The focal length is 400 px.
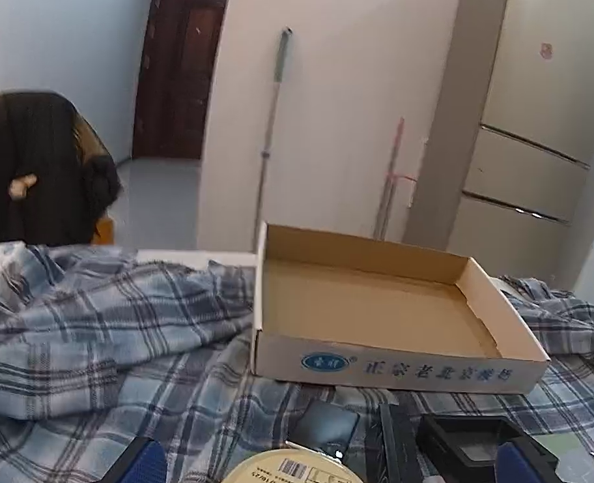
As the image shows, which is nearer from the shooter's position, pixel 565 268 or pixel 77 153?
pixel 77 153

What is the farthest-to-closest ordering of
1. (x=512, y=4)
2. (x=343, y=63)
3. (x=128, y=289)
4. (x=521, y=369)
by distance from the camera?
(x=343, y=63), (x=512, y=4), (x=128, y=289), (x=521, y=369)

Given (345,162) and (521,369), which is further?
(345,162)

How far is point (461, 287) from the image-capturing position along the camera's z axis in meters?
0.43

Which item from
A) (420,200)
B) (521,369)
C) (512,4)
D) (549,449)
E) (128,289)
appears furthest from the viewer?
(420,200)

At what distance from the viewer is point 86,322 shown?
0.25 metres

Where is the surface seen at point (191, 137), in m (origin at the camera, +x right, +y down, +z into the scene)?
(-1.121, -1.137, 4.109)

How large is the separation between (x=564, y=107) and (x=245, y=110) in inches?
48.46

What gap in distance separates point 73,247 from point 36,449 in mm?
276

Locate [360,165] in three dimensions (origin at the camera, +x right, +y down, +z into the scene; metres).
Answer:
(0.269, -0.337, 1.713)

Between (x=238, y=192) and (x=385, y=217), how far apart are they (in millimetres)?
635

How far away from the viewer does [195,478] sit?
165 millimetres

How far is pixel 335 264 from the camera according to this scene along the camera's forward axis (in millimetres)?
429

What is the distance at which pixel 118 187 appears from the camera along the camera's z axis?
1.33 meters

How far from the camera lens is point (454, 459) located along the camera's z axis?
177 mm

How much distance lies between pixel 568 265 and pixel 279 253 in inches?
67.84

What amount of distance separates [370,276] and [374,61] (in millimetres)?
1413

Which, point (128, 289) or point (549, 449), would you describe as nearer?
point (549, 449)

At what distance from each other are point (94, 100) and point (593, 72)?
11.042ft

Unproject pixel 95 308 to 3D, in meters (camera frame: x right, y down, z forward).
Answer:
(-0.155, 0.044, 0.276)

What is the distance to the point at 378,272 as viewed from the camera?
1.426 ft

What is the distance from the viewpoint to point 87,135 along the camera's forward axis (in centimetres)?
125.2

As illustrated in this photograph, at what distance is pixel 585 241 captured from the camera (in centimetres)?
147.9
